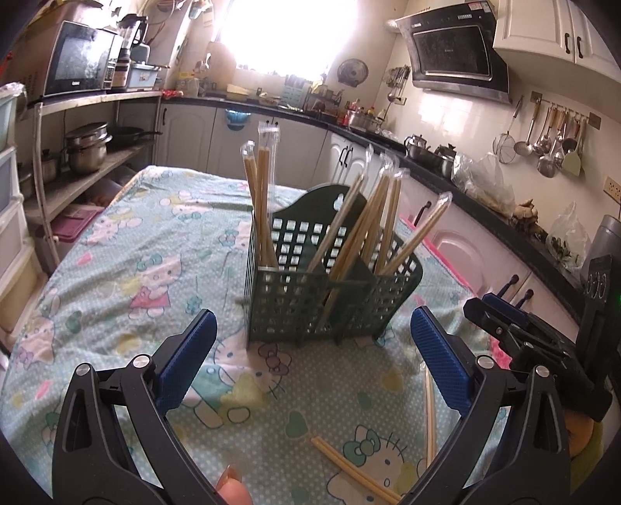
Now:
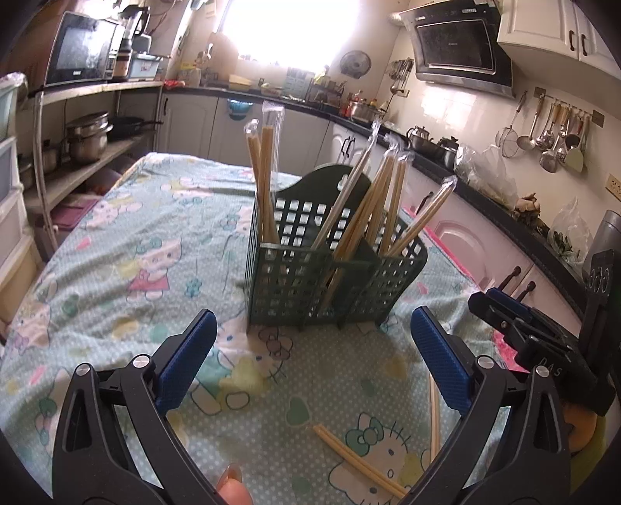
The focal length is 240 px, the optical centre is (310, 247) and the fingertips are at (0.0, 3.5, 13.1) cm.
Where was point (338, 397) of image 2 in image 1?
[336, 410]
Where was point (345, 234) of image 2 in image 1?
[342, 252]
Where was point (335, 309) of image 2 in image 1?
[332, 325]
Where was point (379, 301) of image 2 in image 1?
[376, 316]
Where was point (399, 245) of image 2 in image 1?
[395, 262]
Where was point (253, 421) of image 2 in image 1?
[253, 434]
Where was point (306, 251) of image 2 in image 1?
[302, 272]
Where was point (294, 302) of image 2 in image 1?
[292, 319]
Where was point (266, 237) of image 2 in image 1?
[264, 257]
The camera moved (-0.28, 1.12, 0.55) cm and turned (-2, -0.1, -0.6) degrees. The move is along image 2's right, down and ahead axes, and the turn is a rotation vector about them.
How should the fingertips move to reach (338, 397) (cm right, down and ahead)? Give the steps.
In image 1: (336, 410)
Lens distortion: too large to triangulate
Depth by eye ≈ 19.3 cm
Right of the camera ≈ 2.7 cm
Down from the camera ≈ 14.1 cm
From the fingertips = (right, down, depth) - fingertips = (2.7, 14.1, 19.3) - (0.0, 3.5, 13.1) = (2.7, 10.6, 6.2) cm
If I closed now, would that point be between the fingertips? no
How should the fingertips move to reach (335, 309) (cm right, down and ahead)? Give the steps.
In image 1: (332, 325)
Lens distortion: small
Without the rotation = (332, 325) rotated by (2, 0.1, 0.6) degrees = (331, 316)
Parallax in y = 316 - 309 = 7 px, too small to triangulate
Depth by eye ≈ 25.6 cm
Right of the camera ≈ 2.8 cm
Down from the camera ≈ 6.8 cm
From the fingertips = (right, down, depth) - fingertips = (2.8, 6.8, 25.6) - (0.0, 3.5, 13.1) = (2.8, 3.3, 12.5) cm
If I closed now, would that point be between the fingertips? no
